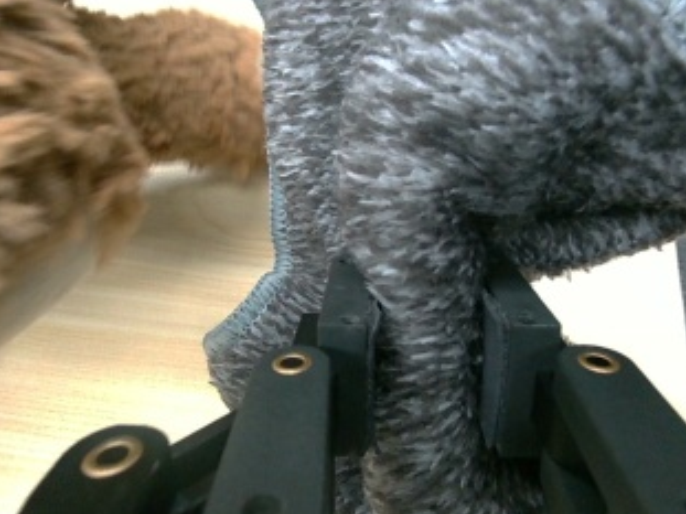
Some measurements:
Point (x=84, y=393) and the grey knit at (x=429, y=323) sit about 175 mm from each other.
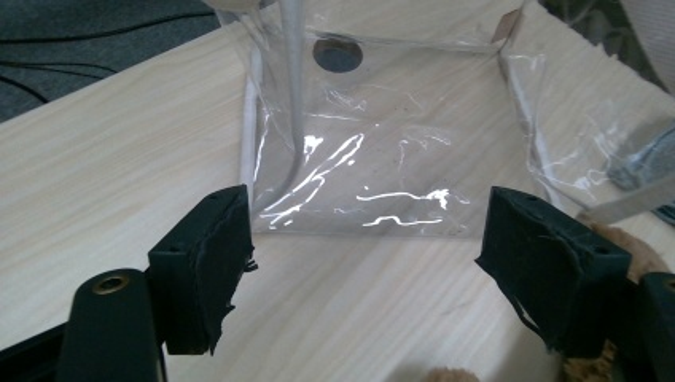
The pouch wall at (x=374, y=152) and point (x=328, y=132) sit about 40 mm from each other.
